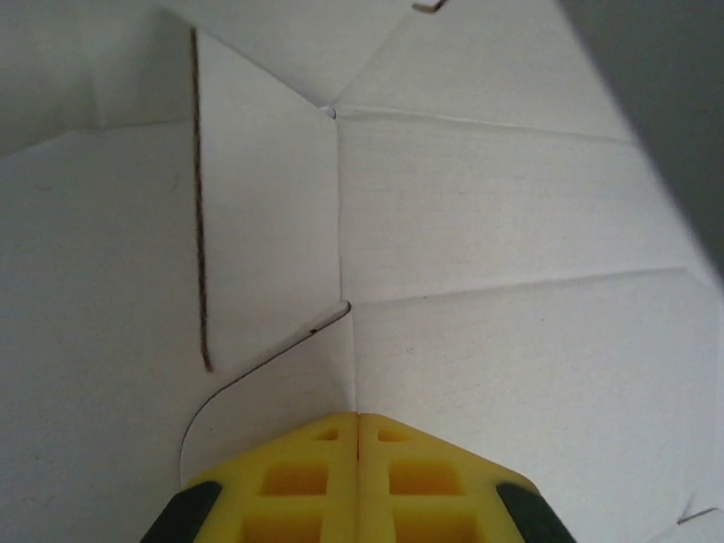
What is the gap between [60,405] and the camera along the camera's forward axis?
2.71 inches

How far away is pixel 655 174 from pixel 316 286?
14.4cm

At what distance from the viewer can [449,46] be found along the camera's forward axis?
0.103 m

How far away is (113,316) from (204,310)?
1.4 cm

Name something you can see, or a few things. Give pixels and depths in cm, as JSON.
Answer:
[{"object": "box", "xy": [476, 225], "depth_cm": 11.2}]

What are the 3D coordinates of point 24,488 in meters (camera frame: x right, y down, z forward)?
(-0.051, 0.033, 0.068)

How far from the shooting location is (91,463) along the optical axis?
0.236 feet

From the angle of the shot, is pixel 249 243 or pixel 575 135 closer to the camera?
pixel 249 243

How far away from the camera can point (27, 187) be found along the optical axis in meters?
0.066

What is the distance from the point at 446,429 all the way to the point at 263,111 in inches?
3.37

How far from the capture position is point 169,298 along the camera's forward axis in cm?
7.4

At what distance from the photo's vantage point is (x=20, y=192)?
0.065 metres

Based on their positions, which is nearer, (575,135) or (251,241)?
(251,241)

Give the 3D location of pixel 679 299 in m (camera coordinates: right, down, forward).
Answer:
(0.131, 0.011, 0.178)

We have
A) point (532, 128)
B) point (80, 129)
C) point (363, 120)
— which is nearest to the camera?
point (80, 129)

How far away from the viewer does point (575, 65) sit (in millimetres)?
132

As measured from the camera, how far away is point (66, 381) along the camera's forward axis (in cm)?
6.9
